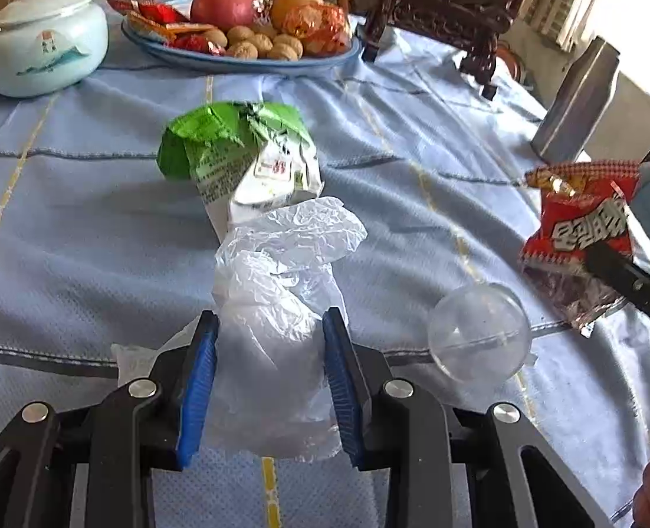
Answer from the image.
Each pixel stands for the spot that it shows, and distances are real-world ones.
- How far is the point at (20, 12) from the point at (570, 192)? Use a full sentence.
- The estimated distance from the point at (570, 192) to the point at (20, 12) is 0.448 m.
- From the camera, how far is the point at (196, 436)? Use a full sentence.
- From the lens, the point at (196, 436) is about 0.074 m away.
- How far do you reckon the point at (226, 370) is from the point at (461, 129)? Use a full sentence.
- A straight line from the point at (226, 370) to the point at (461, 129) would be 0.382 m long.
